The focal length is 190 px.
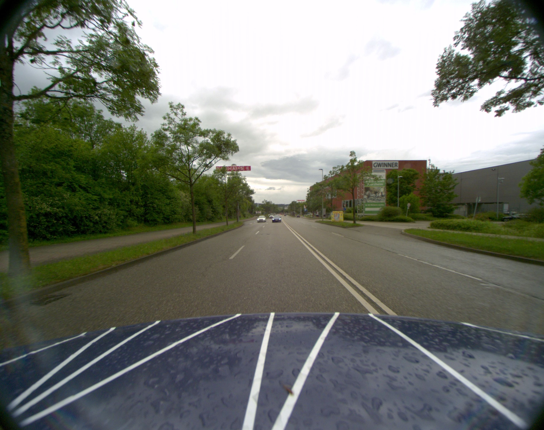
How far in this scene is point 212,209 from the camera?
35.8 meters

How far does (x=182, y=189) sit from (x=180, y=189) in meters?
2.06

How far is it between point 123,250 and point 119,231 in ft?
31.2

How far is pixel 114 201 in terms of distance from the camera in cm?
1575

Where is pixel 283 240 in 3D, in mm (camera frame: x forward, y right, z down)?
(12109, 660, 1460)

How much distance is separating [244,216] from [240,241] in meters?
57.9

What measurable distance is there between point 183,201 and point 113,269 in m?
21.7

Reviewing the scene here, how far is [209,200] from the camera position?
1488 inches

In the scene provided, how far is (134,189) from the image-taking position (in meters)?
18.0

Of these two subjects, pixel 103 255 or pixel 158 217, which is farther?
pixel 158 217

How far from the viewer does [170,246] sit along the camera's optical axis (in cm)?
981

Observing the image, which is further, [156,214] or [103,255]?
[156,214]

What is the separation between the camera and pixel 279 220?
40.1m

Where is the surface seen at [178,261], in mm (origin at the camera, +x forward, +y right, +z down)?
(7420, -3689, 1734)

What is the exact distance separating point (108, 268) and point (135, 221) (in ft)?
50.9

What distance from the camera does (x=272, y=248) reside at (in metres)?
9.39

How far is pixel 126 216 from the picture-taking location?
18370 millimetres

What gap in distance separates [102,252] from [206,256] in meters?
4.98

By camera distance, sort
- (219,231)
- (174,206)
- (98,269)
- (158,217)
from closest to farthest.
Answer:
(98,269) → (219,231) → (158,217) → (174,206)

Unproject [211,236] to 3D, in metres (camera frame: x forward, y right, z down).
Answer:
(14.85, -4.77, 1.53)

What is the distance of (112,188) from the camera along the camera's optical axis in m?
15.8

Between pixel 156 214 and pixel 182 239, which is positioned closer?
pixel 182 239

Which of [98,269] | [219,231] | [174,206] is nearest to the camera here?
[98,269]
